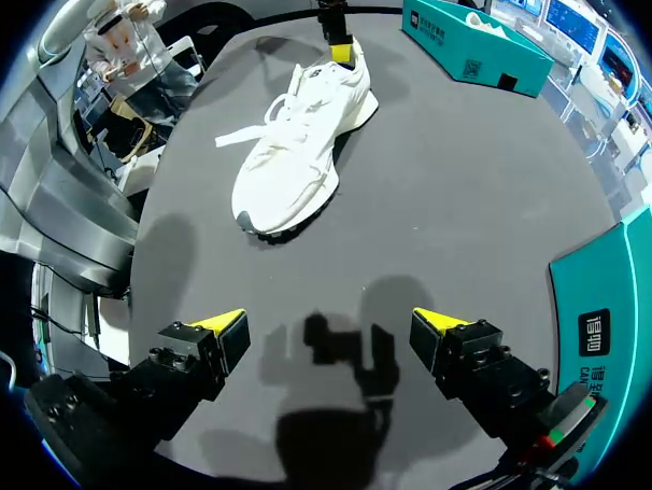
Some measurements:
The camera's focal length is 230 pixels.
Distance of the spot at pixel (252, 198) from the lens? About 225 mm
Distance of the sneaker seen at (294, 162) from the lens? About 222 mm
Distance of the spot at pixel (307, 127) from the lens? About 225 mm
Distance of the spot at pixel (424, 97) from the lens? About 314 mm
